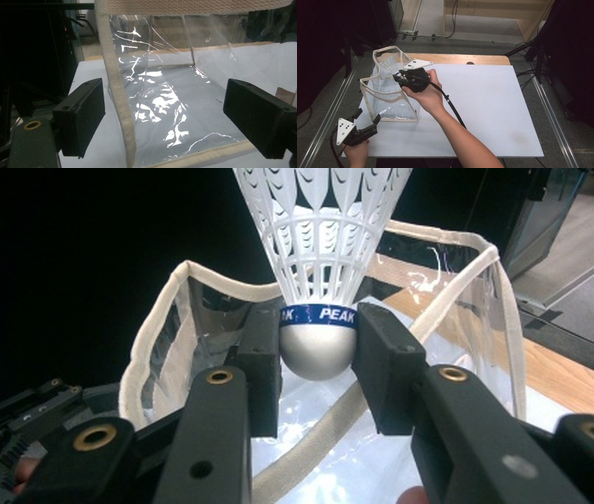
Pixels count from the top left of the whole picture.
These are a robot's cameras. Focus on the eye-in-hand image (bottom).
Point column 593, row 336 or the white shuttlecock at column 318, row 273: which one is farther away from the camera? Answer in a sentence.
The more distant is point column 593, row 336.
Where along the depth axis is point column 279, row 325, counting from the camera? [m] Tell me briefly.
Depth: 0.102 metres.
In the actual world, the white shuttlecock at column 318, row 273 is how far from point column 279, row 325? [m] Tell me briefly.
0.022 metres
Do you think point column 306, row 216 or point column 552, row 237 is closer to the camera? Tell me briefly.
Point column 306, row 216.
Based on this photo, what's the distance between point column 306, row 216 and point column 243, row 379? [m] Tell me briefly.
roughly 0.055 metres
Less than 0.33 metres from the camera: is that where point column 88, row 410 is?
yes
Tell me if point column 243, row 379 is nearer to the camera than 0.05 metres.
no
